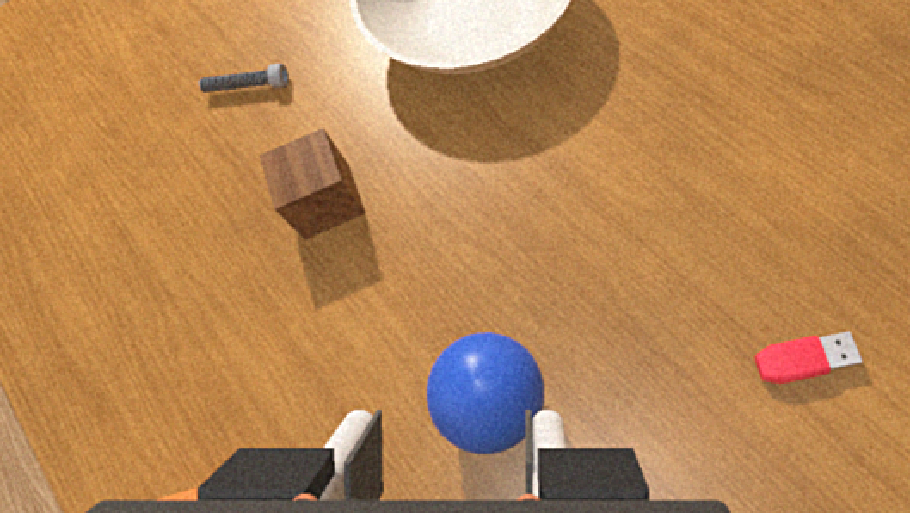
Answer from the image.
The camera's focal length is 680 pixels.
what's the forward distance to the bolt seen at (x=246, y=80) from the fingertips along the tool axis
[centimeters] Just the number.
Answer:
20.1
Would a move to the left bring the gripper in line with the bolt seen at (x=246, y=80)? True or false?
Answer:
True.
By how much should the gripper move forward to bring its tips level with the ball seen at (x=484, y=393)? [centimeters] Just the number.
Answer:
6.8
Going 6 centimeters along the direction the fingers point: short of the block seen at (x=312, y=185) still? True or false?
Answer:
True.
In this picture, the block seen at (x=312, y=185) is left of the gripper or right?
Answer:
left
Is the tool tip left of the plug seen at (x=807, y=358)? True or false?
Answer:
True.
